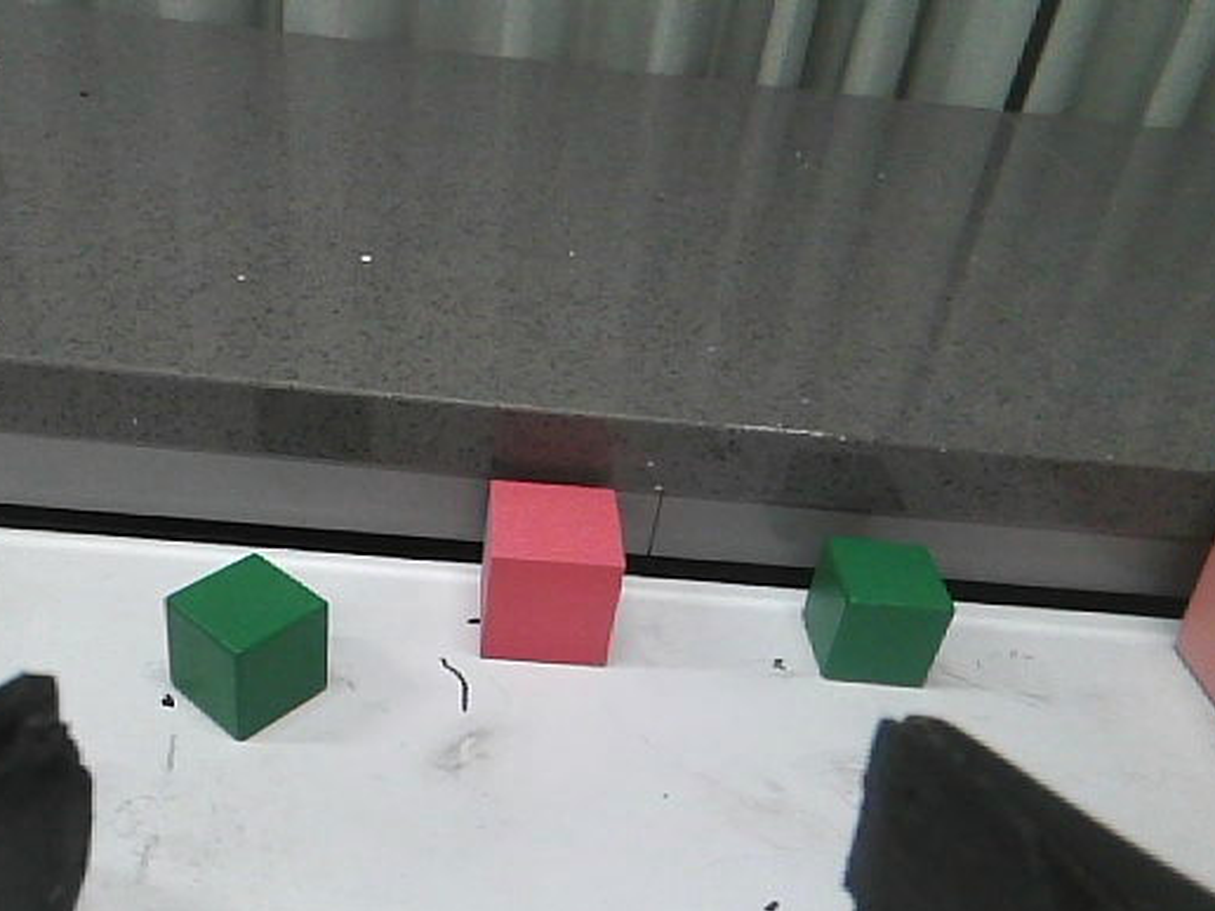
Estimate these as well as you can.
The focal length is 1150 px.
[request] After a quarter turn clockwise, is the green cube seen at (246, 629) below or above the pink cube seen at (554, 554)?
[reply] above
[request] To increase the gap between the pink cube seen at (554, 554) and the green cube seen at (246, 629) by moving only the pink cube seen at (554, 554), do I sweep it left or right in the image?
[reply] right
